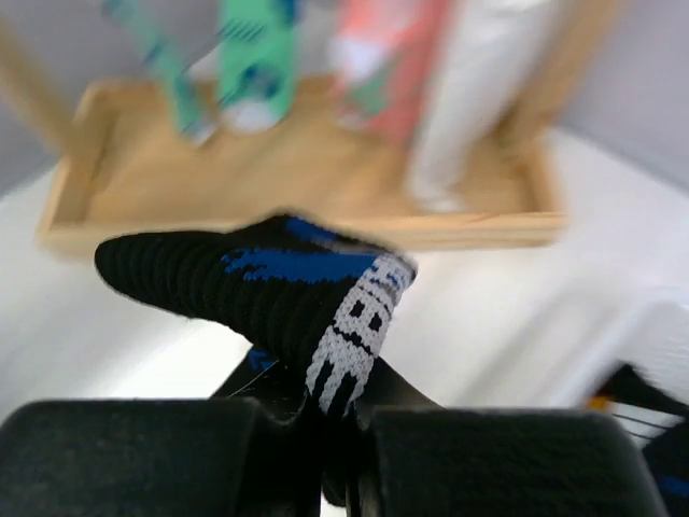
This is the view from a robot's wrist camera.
Query: Let me know whether the black sock at (269,285) is farther from the camera than 4.6 centimetres.
Result: Yes.
Query: Find the depth of the surface at (398,324). Answer in a sentence.
Result: The surface at (398,324) sits about 46.2 centimetres away.
Query: What depth would a depth sensor at the camera report for the surface at (449,270)? Answer in a sentence.
Result: The camera is 49.0 centimetres from the surface at (449,270).
